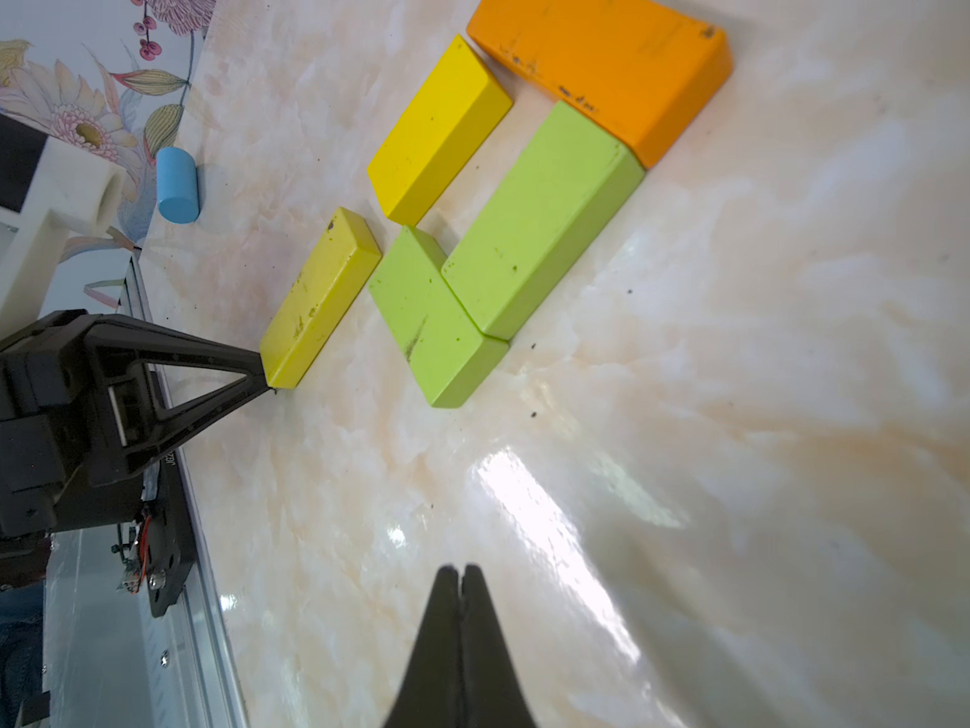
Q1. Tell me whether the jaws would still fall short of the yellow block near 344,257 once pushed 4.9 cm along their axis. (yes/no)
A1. yes

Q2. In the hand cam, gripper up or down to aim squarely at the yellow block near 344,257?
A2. up

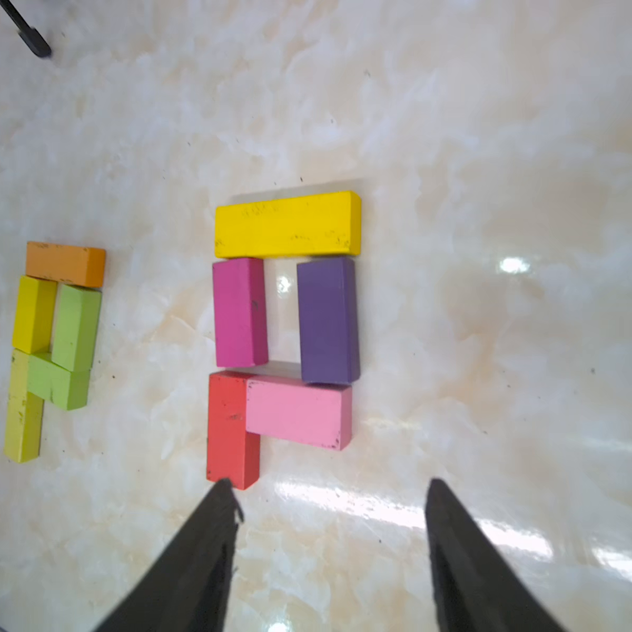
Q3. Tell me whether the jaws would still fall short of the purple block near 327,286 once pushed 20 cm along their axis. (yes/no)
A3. no

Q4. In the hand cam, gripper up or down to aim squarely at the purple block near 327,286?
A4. up

